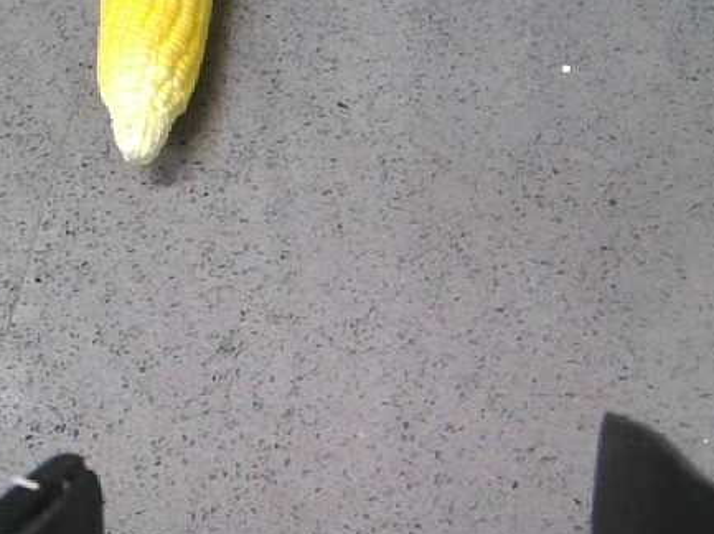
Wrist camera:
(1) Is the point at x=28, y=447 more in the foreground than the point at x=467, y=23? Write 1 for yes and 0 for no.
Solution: 1
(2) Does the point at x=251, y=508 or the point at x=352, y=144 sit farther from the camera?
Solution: the point at x=352, y=144
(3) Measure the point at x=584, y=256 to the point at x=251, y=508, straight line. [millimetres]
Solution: roughly 159 mm
